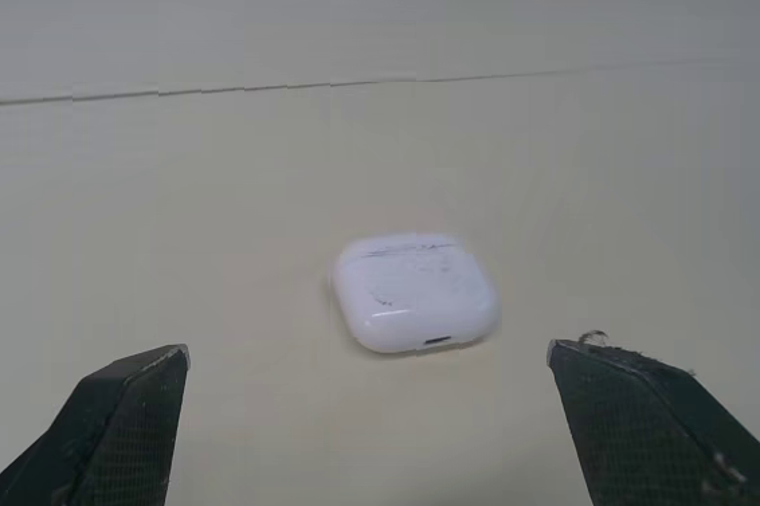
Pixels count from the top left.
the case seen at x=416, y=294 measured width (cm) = 4.8
